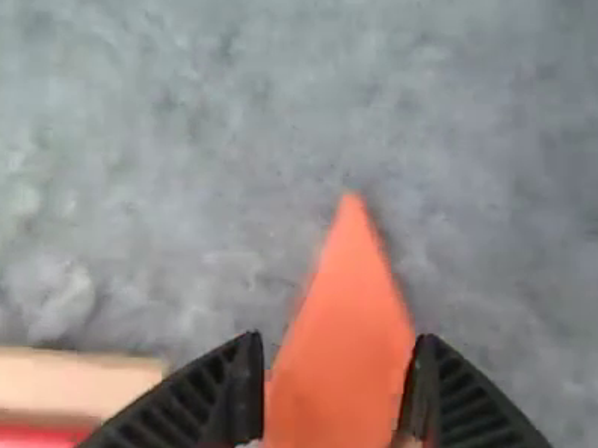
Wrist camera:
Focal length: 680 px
How far does the camera sit from the orange parallelogram at x=337, y=417?
5.3 inches
How far does the camera sit from pixel x=38, y=338?
5.5 inches
How far does the camera sit from pixel x=310, y=181?
5.7 inches
